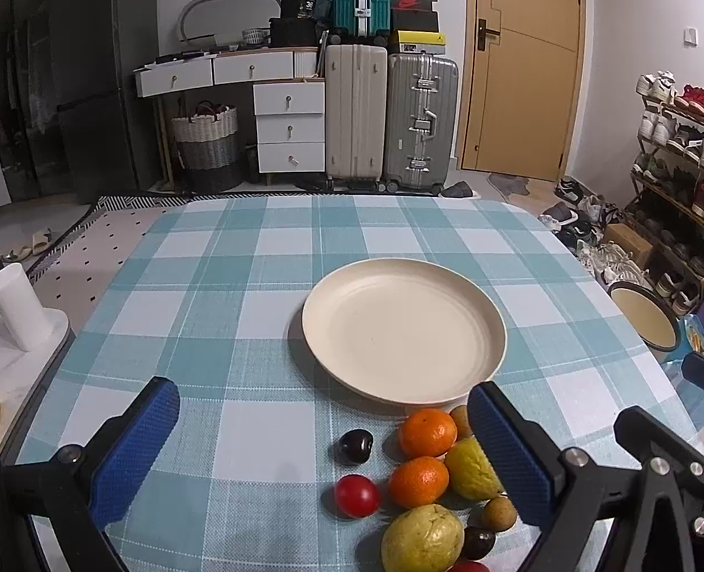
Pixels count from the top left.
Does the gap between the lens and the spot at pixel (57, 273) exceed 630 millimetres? Yep
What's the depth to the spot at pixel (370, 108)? About 173.7 centimetres
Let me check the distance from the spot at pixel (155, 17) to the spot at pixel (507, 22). About 245.3 centimetres
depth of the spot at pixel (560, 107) About 213.7 centimetres
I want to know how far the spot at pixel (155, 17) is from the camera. About 149.9 centimetres
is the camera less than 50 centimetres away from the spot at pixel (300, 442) Yep
